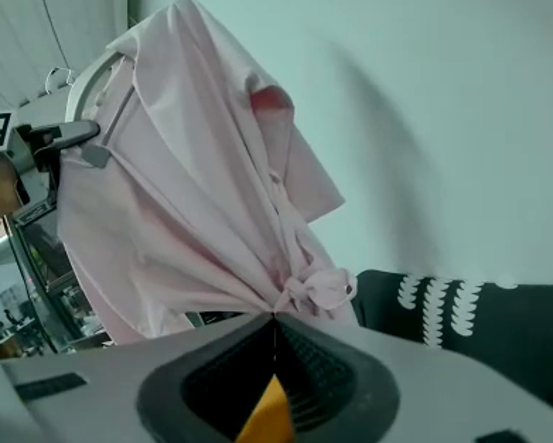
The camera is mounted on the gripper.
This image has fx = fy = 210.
[request] Please tell me the depth of the spot at pixel (94, 222) as seen from the camera.
[reply] ~22.7 cm
[request] Range to the spot at pixel (159, 285)?
[reply] ~23.5 cm
[request] Which one's nearer, the spot at pixel (337, 347) or the spot at pixel (193, 203)?
[reply] the spot at pixel (337, 347)
[request] If I'm looking through this camera, how far away is the spot at pixel (157, 81)?
[reply] ~22.6 cm
[request] Judging from the image, how far is the spot at pixel (167, 119) from the spot at pixel (132, 272)?
[reply] ~19.3 cm
